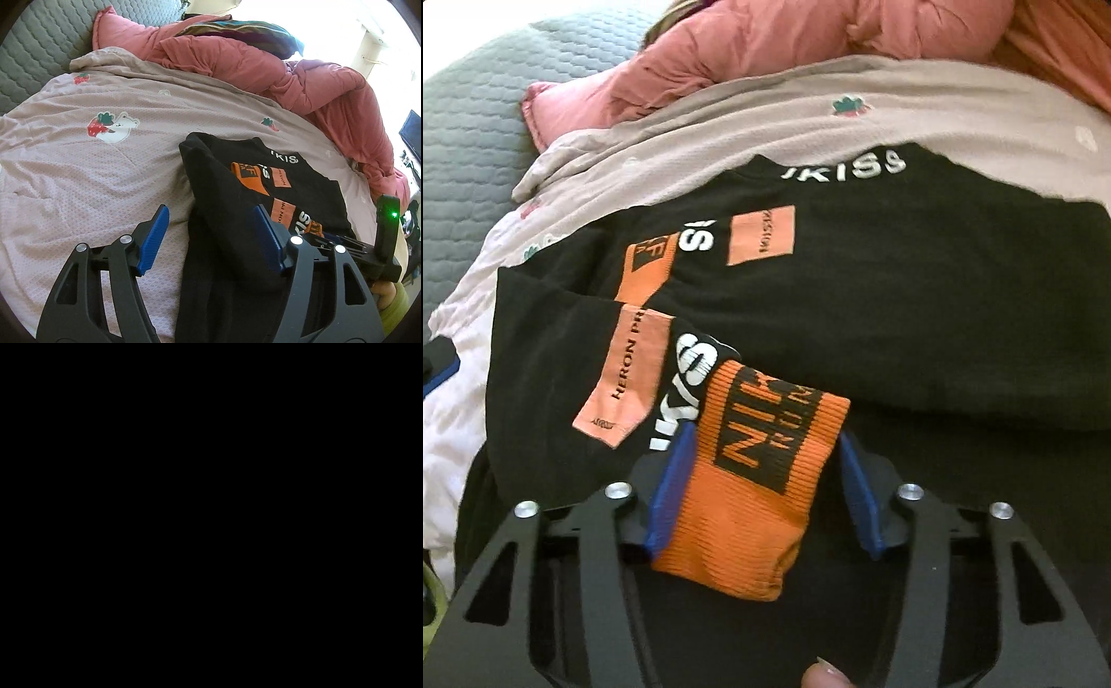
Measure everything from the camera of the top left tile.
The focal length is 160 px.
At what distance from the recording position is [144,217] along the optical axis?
16.3 centimetres

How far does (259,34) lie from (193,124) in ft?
1.58

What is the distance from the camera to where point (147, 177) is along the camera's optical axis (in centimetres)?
20.2

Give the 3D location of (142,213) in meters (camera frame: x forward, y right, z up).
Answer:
(0.165, -0.076, -0.050)

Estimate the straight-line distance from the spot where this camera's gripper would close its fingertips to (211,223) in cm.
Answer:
3.1

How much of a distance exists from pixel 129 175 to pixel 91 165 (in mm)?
60

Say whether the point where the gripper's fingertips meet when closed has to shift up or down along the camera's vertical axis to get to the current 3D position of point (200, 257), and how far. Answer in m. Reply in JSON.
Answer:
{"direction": "down", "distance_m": 0.051}

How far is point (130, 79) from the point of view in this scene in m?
0.37

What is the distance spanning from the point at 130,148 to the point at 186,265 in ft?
0.60

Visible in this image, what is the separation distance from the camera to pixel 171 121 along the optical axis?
0.30 metres

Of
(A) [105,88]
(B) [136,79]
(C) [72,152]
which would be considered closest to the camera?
(C) [72,152]

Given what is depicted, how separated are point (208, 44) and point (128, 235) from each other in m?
0.53

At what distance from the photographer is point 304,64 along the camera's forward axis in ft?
1.55

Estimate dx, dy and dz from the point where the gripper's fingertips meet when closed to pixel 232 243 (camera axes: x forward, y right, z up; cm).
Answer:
(0.9, 2.1, -3.5)

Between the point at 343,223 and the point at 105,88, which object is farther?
the point at 105,88

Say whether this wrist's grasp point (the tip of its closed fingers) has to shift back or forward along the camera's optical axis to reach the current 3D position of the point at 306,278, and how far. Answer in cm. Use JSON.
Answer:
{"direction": "back", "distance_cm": 8.5}

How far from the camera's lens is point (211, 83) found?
0.46m

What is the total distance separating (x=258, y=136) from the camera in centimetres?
37.0

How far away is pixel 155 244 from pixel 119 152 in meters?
0.18

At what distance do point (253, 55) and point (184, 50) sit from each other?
0.23 metres

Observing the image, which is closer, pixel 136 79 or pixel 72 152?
pixel 72 152

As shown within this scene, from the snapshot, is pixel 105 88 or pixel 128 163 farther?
pixel 105 88

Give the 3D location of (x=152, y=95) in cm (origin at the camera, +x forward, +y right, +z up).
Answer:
(34.3, -13.9, 17.5)

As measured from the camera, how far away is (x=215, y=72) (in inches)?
18.10

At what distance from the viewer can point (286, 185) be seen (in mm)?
280

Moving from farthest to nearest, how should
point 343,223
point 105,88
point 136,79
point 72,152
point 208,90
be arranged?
point 208,90
point 136,79
point 105,88
point 343,223
point 72,152

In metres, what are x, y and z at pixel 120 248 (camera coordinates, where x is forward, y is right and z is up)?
(0.064, -0.044, -0.039)
